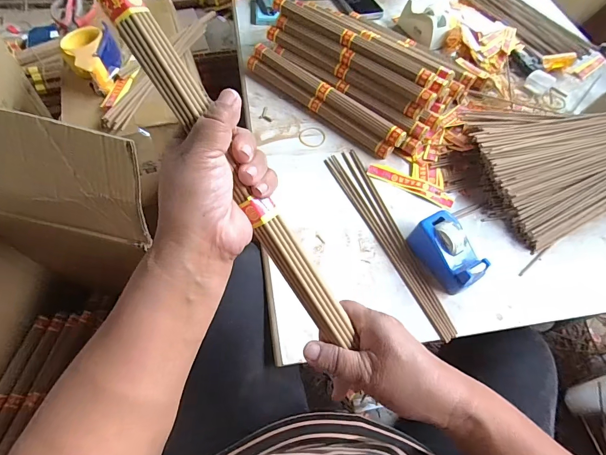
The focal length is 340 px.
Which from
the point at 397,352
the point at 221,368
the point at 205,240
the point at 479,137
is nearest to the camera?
the point at 205,240

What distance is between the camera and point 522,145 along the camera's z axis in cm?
52.6

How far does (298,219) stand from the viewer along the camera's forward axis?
502mm

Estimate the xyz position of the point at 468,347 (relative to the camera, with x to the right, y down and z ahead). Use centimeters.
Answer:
(22.9, 16.5, 48.2)

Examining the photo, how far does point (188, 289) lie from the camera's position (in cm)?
22.4

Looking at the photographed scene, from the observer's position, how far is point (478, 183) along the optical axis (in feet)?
1.814

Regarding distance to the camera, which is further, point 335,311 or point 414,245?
point 414,245

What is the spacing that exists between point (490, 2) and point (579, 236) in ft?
2.100

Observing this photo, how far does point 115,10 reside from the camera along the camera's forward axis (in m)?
0.212

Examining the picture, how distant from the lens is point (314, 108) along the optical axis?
596mm

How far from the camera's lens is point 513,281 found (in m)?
0.478

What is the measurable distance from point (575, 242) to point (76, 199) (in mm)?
703

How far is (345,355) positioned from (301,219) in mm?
269

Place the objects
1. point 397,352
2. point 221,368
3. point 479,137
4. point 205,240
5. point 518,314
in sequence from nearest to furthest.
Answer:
point 205,240 < point 397,352 < point 221,368 < point 518,314 < point 479,137

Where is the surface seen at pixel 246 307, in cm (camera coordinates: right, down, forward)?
(-7.2, 10.2, 43.7)

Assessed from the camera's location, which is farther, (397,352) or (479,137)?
(479,137)

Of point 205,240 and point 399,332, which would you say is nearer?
point 205,240

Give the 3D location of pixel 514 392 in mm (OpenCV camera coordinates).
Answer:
(268, 210, 444)

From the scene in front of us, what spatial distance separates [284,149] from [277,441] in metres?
0.407

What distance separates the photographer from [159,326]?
8.67 inches

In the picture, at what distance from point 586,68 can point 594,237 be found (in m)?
0.443

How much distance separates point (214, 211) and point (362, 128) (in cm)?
41.6

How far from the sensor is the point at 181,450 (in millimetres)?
365
